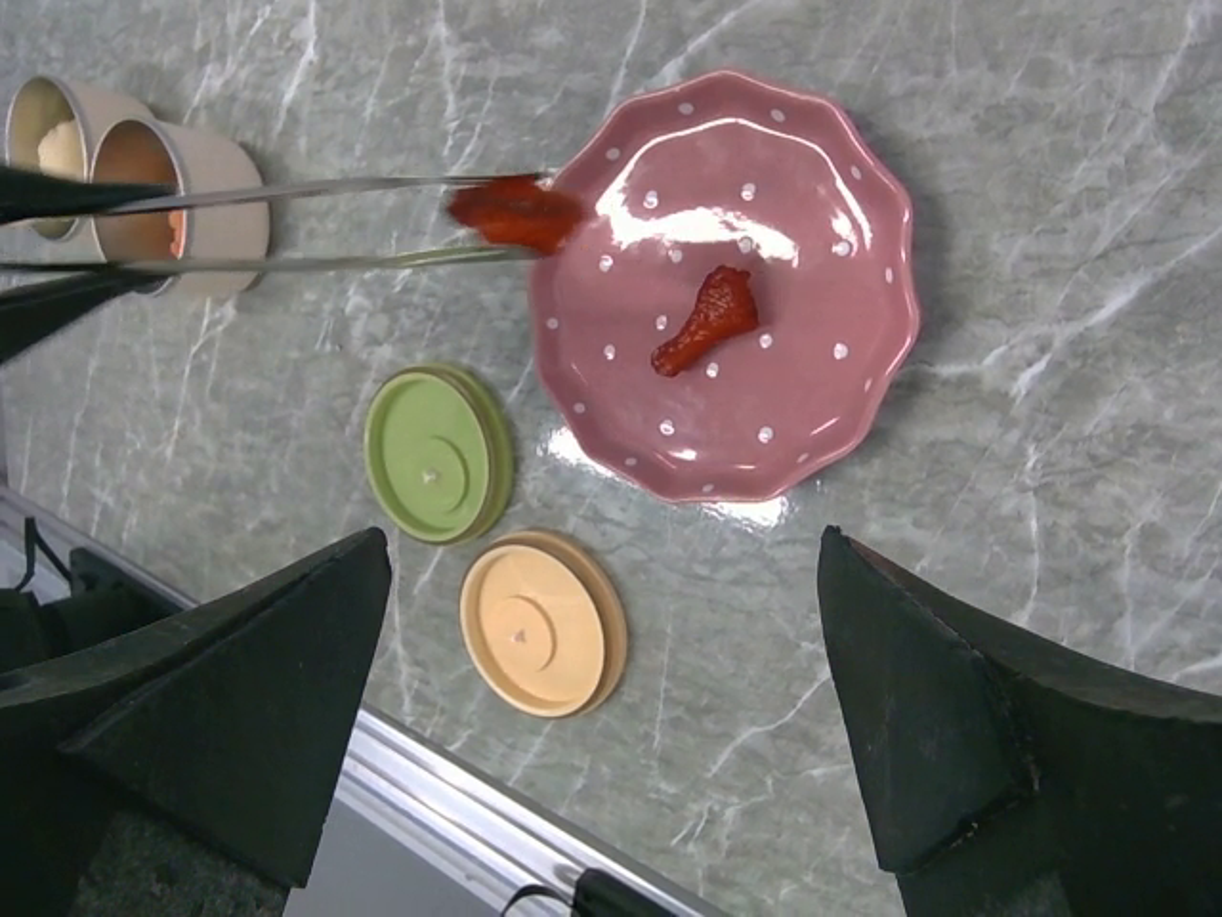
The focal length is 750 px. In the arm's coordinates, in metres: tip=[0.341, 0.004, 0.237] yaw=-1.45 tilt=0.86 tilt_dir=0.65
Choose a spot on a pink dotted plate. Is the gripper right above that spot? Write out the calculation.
Pink dotted plate: pixel (736, 170)
Where the gripper would land: (854, 433)
Gap right in the image ≈ -0.062 m
Gap up in the image ≈ 0.115 m
Image right, in the arm's axes = (cos(yaw), sin(yaw)) = (cos(-1.45), sin(-1.45)) = (0.121, -0.993)
Image up, in the arm's axes = (-sin(yaw), cos(yaw)) = (0.993, 0.121)
Move = gap right × image right + gap up × image up = -0.062 × (0.121, -0.993) + 0.115 × (0.993, 0.121) = (0.107, 0.075) m
New position = tip + move = (0.341, 0.004) + (0.107, 0.075) = (0.448, 0.079) m
Distance to move = √(0.107² + 0.075²) = 0.131 m
Lined up (within 0.02 m)? 0.131 ≥ 0.02, so no
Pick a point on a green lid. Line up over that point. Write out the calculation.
Green lid: pixel (440, 453)
Where the gripper would land: (854, 433)
Gap right in the image ≈ -0.251 m
Gap up in the image ≈ -0.031 m
Image right, in the arm's axes = (cos(yaw), sin(yaw)) = (cos(-1.45), sin(-1.45)) = (0.121, -0.993)
Image up, in the arm's axes = (-sin(yaw), cos(yaw)) = (0.993, 0.121)
Move = gap right × image right + gap up × image up = -0.251 × (0.121, -0.993) + (-0.031) × (0.993, 0.121) = (-0.061, 0.245) m
New position = tip + move = (0.341, 0.004) + (-0.061, 0.245) = (0.280, 0.249) m
Distance to move = √((-0.061)² + 0.245²) = 0.252 m
Already lined up (within 0.02 m)? 0.252 ≥ 0.02, so no
